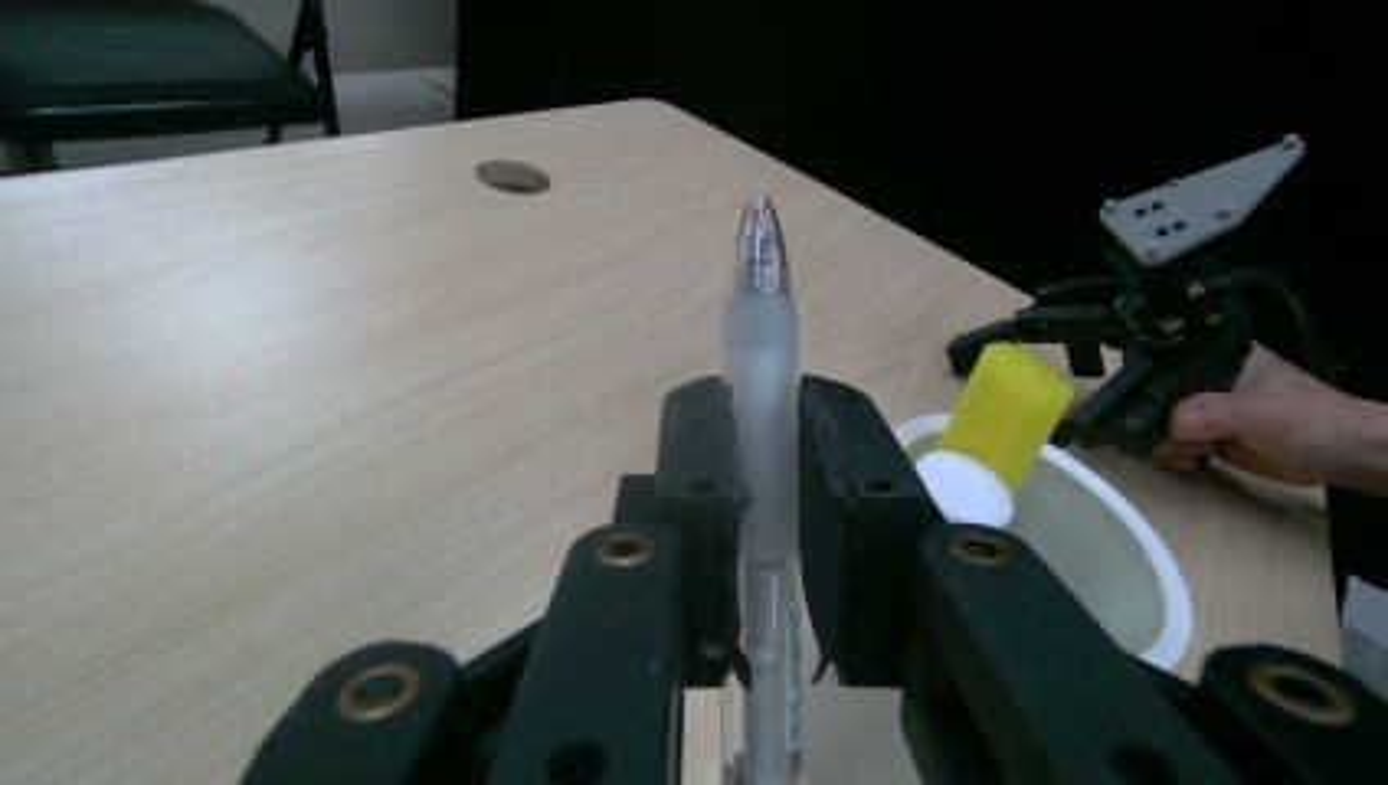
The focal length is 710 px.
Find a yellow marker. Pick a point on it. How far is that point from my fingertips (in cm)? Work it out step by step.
Where the fingertips would meet: at (755, 439), depth ≈ 11.4 cm
Yellow marker: at (1003, 413), depth ≈ 17.8 cm
Forward = object depth - fingertip depth = 17.8 - 11.4 = 6.4 cm
Right of the fingertips ≈ 6.8 cm
Down from the fingertips ≈ -0.2 cm
Straight-line distance = sqrt(forward^2 + right^2 + down^2) = sqrt(6.4^2 + 6.8^2 + (-0.2)^2) = 9.3 cm
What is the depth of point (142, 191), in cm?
35.6
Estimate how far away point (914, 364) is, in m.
0.425
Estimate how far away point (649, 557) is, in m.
0.070
